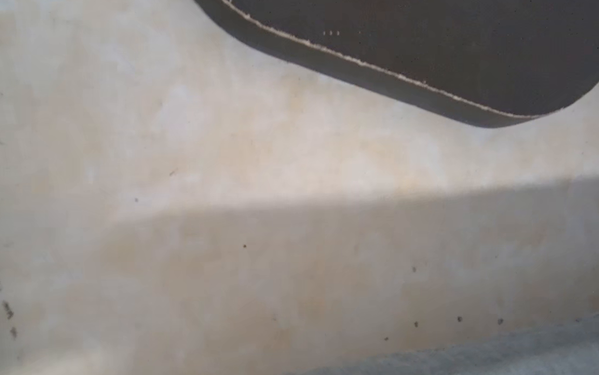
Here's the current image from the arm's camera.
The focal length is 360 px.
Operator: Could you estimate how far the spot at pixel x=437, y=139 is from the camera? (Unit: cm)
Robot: 18.8 centimeters
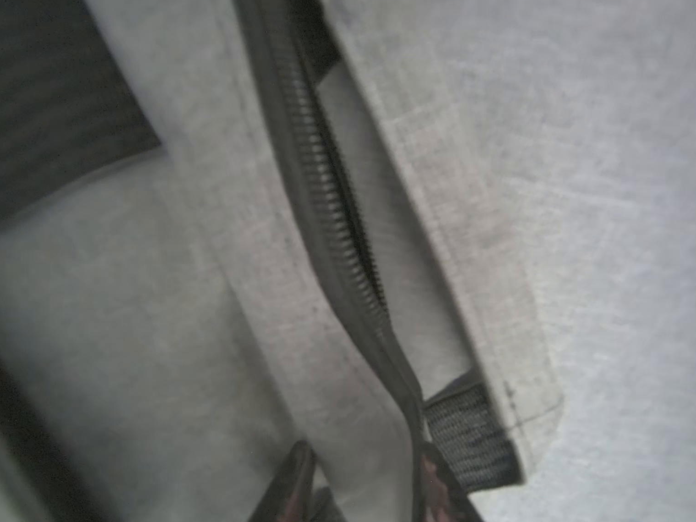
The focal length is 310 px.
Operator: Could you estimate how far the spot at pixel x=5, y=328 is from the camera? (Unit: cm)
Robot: 8.2 centimeters
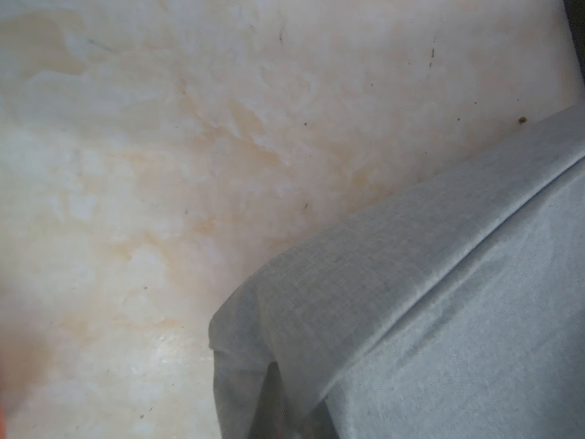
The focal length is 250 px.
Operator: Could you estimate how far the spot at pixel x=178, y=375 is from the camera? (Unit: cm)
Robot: 18.1 centimeters
